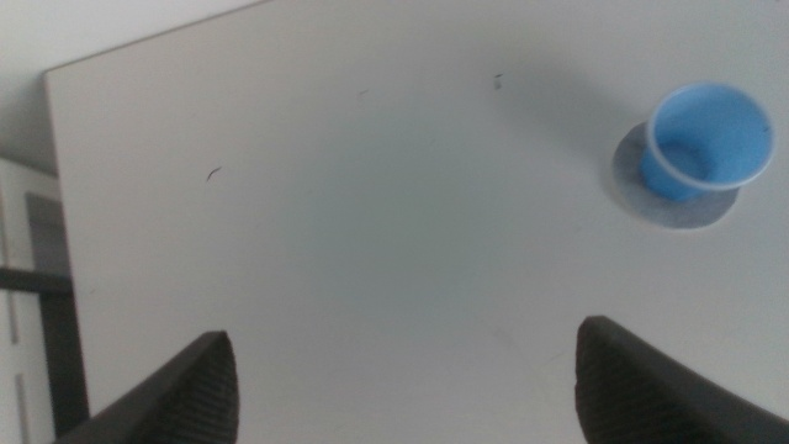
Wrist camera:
Q1. Tell me the along-axis distance from the gripper's tips to the bright blue cup. No need to be exact.
A1. 29 centimeters

Q2. If the gripper were to line up with the bright blue cup, would it shift left or right?
A2. right

